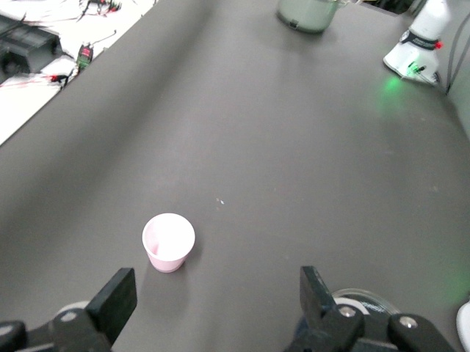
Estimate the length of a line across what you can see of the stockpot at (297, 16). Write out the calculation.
Real span ≈ 22.9 cm
Edge pixels: (277, 16), (333, 16)
Span in pixels = 333 - 277 = 56 px
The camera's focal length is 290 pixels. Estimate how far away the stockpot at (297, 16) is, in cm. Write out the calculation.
Depth = focal length × real span / span in pixels = 290 × 22.9 / 56 = 118.6 cm
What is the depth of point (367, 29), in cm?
138.1
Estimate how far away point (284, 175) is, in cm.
66.8
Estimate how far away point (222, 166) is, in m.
0.644
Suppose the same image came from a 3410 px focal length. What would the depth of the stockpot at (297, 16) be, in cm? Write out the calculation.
Depth = focal length × real span / span in pixels = 3410 × 22.9 / 56 = 1394.4 cm
